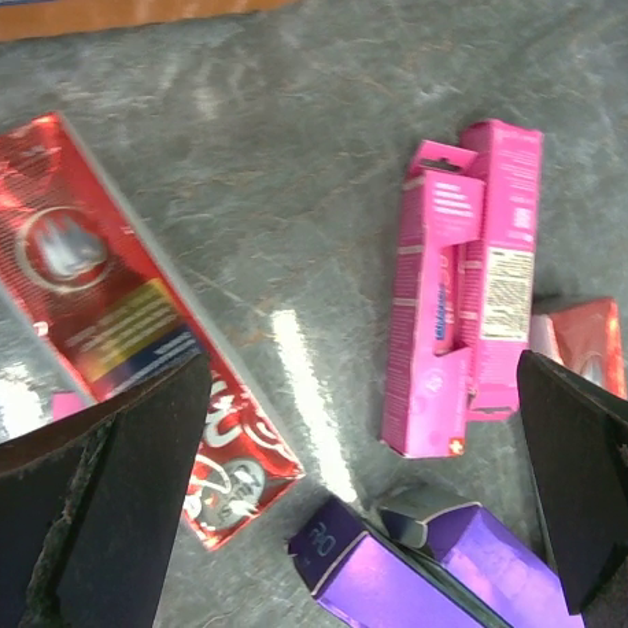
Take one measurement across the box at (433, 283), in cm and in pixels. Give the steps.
Real size ≈ 17.7 cm
Endpoints: (421, 456), (444, 146)
Apparent size = √((444 − 421)² + (456 − 146)²) = 311 px
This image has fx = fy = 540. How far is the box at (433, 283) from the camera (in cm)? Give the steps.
Distance = focal length × real size / apparent size = 540 × 17.7 / 311 = 30.7 cm
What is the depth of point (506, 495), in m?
0.362
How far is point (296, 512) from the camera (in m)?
0.301
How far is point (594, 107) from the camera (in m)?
0.387
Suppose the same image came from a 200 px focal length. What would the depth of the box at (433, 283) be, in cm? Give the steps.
Distance = focal length × real size / apparent size = 200 × 17.7 / 311 = 11.4 cm
